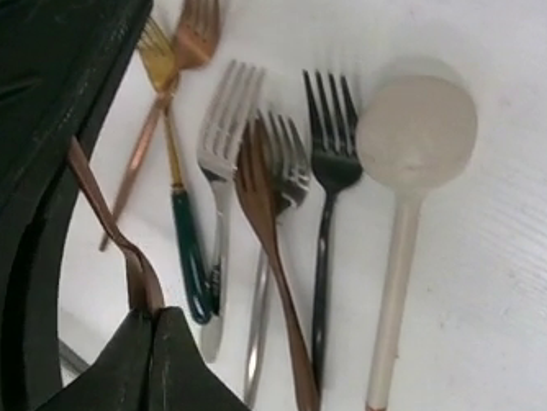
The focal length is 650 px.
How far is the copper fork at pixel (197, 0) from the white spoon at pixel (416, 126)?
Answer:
Approx. 12.4 cm
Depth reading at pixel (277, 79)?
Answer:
Approx. 31.2 cm
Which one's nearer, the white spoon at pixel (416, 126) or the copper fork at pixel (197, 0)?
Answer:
The white spoon
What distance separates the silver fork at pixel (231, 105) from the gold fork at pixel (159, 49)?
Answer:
Approx. 5.3 cm
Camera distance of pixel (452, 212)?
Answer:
Approx. 28.7 cm
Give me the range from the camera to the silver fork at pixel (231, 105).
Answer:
Approx. 32.4 cm
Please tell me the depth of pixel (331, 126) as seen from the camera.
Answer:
Approx. 30.0 cm
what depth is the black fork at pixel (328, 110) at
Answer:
Approx. 29.8 cm
